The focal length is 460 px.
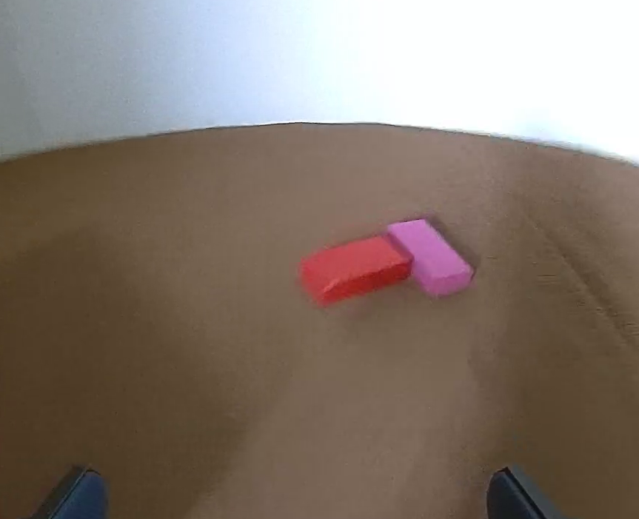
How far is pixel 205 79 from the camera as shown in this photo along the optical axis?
441mm

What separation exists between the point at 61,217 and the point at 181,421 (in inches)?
9.20

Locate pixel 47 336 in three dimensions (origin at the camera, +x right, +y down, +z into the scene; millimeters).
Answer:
(-184, 46, 267)

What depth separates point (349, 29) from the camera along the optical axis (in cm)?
42.5

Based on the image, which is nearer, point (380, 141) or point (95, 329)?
point (95, 329)

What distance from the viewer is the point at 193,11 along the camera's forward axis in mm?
398

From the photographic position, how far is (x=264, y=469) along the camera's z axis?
21.7 centimetres

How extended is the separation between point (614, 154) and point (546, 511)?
59.7 cm

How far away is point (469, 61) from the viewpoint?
45.0 cm

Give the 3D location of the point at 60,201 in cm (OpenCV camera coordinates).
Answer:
(-23.9, -6.4, 37.7)

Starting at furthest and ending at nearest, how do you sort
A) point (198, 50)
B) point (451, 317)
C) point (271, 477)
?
1. point (198, 50)
2. point (451, 317)
3. point (271, 477)

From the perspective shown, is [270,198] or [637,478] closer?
[637,478]

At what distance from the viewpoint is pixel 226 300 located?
29.3cm

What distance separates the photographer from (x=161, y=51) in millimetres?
417

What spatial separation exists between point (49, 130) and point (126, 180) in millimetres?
158

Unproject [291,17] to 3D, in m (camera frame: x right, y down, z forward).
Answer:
(-0.025, -0.246, 0.413)

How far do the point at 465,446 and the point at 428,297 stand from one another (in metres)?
0.108

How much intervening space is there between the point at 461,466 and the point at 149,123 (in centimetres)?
44.0

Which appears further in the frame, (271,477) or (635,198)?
(635,198)

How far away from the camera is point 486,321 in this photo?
29.7 cm

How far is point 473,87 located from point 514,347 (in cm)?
31.5

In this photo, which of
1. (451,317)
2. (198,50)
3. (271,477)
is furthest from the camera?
(198,50)

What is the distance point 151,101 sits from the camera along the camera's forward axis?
1.462 feet
